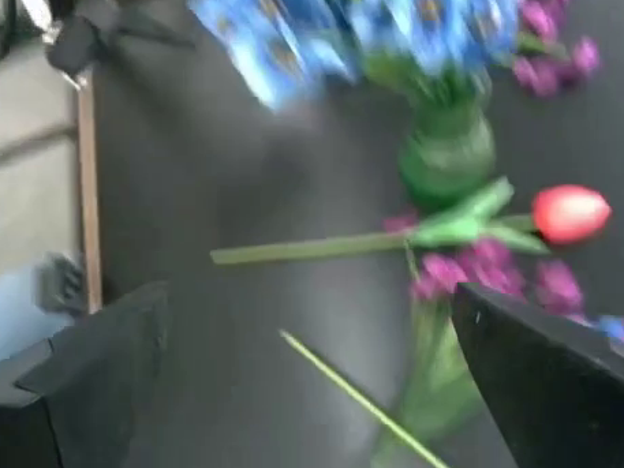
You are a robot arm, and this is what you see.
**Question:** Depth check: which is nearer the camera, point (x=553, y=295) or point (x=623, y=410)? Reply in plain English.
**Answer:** Point (x=623, y=410), by the look of it.

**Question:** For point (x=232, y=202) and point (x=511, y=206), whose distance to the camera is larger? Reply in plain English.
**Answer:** Point (x=232, y=202) is the more distant one.

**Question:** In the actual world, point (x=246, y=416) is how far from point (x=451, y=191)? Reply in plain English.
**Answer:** Somewhere around 25.6 centimetres.

